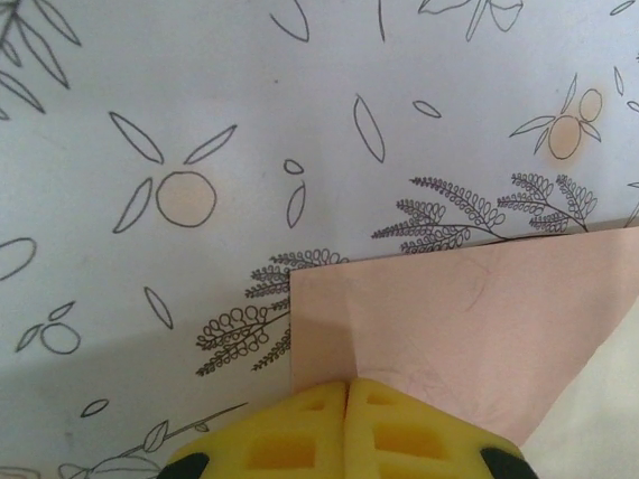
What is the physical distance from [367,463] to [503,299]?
0.06 m

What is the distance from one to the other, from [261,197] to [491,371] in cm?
7.3

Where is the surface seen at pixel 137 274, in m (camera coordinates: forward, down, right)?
(0.070, 0.006, -0.029)

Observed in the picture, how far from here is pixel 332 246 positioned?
83mm

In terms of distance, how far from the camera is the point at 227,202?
73 millimetres

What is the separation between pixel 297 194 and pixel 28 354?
4.8 centimetres

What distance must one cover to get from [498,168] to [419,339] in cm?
4.2

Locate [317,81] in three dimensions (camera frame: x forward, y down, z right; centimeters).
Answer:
(7.5, -2.7, 0.0)

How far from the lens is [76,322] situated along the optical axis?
6.8 centimetres

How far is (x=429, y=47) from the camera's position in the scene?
0.08 m

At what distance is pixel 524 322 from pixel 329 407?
58mm

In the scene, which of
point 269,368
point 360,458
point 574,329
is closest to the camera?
point 360,458

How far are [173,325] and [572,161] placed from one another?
0.10m

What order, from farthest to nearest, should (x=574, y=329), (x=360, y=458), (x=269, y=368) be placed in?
(x=574, y=329) > (x=269, y=368) > (x=360, y=458)

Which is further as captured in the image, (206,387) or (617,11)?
(617,11)

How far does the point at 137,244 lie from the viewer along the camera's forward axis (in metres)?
0.07

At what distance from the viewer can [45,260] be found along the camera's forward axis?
6.4cm

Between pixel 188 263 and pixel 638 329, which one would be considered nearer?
pixel 188 263

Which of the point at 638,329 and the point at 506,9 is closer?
the point at 506,9

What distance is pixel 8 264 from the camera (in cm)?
6.2

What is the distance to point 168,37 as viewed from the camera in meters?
0.06

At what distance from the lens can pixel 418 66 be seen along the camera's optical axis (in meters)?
0.08

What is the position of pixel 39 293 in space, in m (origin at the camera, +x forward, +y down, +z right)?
(0.065, 0.008, -0.041)
